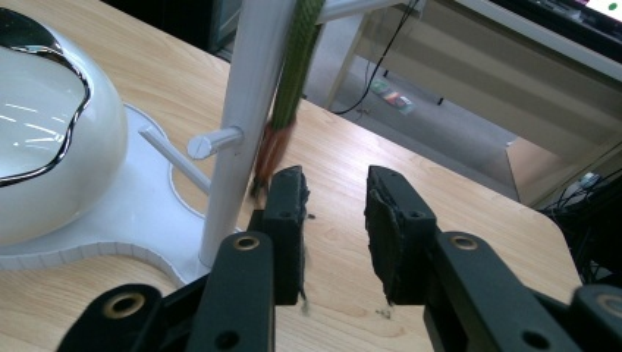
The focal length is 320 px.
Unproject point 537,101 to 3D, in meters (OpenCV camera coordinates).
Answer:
(0.901, -0.292, 1.254)

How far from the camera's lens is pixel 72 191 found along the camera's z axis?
17.1 centimetres

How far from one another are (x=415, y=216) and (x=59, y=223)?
0.200 m

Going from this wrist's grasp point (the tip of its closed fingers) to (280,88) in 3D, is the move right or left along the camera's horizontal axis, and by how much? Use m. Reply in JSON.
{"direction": "left", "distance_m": 0.021}

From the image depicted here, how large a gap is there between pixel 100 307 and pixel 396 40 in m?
1.372

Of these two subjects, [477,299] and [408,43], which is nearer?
[477,299]

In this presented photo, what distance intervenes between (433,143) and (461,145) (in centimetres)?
20.6

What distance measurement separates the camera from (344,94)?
176.4cm

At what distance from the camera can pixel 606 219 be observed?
1.102 meters

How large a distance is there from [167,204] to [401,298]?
0.213 meters

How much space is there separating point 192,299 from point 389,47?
1.360 meters

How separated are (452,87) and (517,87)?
0.771ft

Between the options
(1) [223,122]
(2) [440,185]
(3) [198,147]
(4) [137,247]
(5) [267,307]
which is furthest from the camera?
(2) [440,185]

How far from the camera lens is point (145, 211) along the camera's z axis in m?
0.237

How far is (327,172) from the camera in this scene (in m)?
0.350

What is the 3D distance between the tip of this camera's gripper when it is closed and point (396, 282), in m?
0.041

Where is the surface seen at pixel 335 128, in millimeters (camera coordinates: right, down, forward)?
(32, -61, 412)

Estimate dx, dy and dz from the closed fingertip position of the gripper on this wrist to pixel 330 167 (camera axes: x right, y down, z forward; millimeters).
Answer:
(14, -15, 244)

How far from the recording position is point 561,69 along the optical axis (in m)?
1.159

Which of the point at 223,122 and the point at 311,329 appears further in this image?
the point at 311,329

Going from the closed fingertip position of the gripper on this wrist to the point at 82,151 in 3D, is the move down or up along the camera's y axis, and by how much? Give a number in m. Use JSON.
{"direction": "up", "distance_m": 0.019}

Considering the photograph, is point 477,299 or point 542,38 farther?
point 542,38

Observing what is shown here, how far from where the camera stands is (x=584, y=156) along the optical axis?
1341mm

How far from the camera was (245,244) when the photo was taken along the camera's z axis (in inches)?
2.86

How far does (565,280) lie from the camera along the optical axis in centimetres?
35.5

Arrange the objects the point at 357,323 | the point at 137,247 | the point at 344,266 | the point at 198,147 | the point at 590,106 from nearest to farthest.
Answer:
the point at 198,147 → the point at 137,247 → the point at 357,323 → the point at 344,266 → the point at 590,106

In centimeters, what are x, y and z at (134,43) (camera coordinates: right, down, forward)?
(-21.9, -16.5, 39.4)
